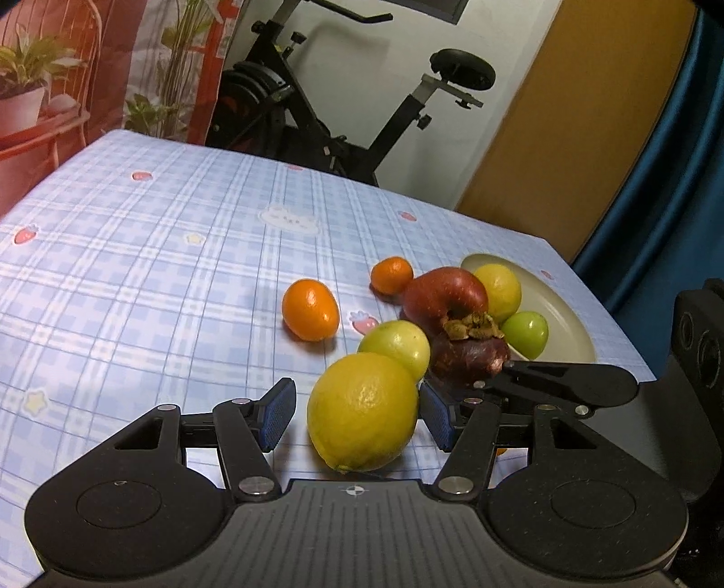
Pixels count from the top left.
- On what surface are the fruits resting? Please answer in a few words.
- A table with a checked covering.
- Camera-to-red apple at 446,290 range? Answer in inches.
- 9.7 inches.
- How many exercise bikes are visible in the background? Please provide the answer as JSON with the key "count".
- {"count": 1}
- What's the camera depth reading for the table at 136,281? Answer in inches.
- 8.3 inches.
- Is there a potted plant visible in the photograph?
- Yes, there is.
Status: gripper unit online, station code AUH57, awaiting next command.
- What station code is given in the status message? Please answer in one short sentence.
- The station code is AUH57.
